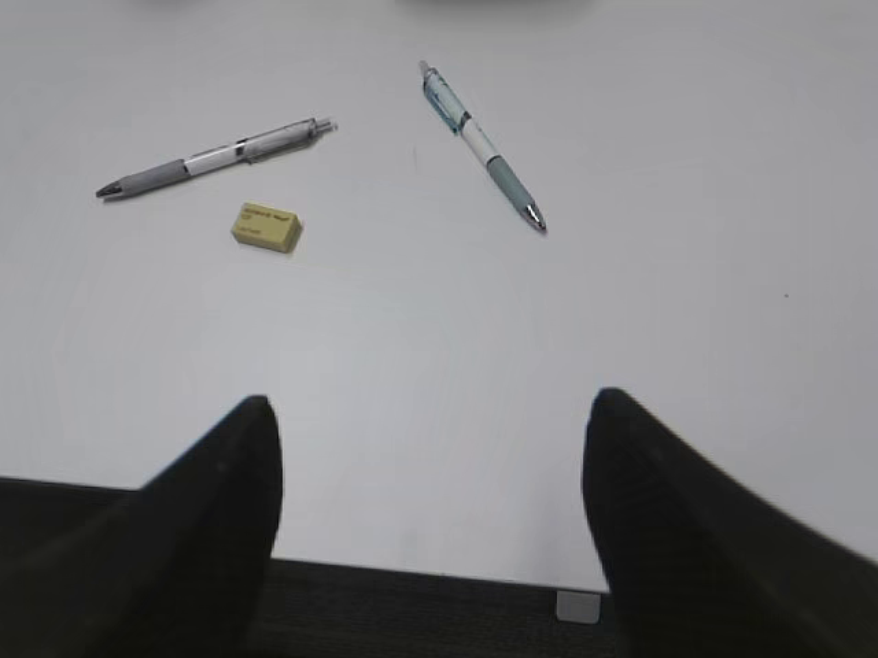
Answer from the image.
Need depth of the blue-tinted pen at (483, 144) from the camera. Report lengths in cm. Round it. 41
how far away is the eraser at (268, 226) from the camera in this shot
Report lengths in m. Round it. 0.38
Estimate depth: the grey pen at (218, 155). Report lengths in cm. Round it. 41
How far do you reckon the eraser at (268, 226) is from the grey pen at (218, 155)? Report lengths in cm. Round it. 6
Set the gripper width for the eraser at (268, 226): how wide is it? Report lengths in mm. 24
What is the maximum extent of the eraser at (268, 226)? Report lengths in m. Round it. 0.04
